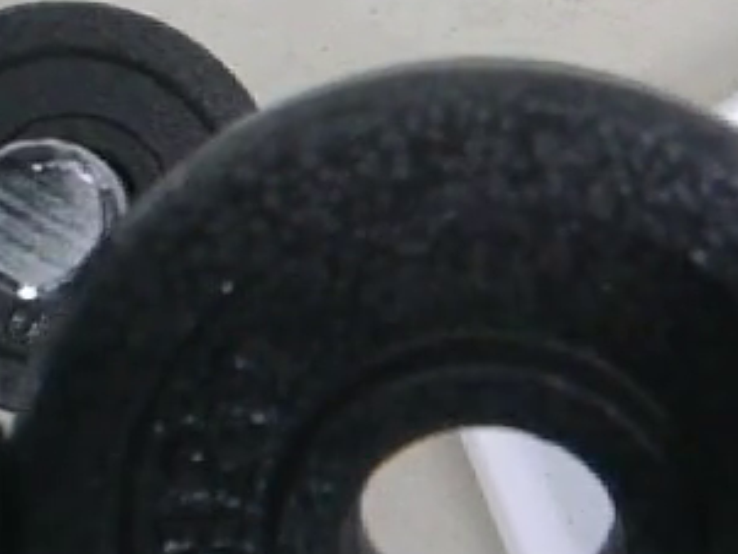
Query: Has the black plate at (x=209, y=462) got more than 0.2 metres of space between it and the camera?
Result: No.
